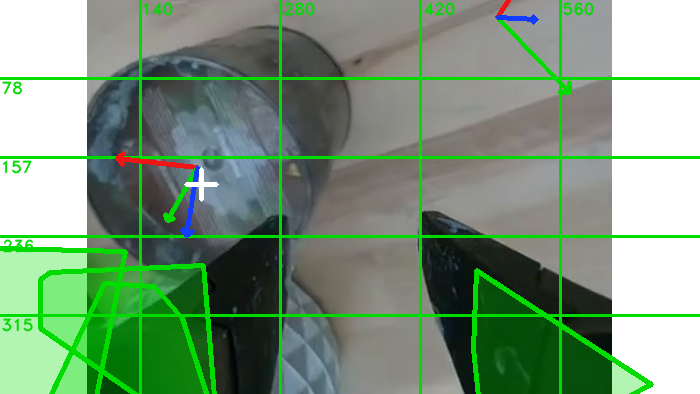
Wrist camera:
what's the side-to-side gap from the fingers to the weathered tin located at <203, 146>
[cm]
4.3 left
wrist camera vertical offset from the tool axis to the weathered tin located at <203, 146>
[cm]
0.9 up
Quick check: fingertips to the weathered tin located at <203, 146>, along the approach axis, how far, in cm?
3.4
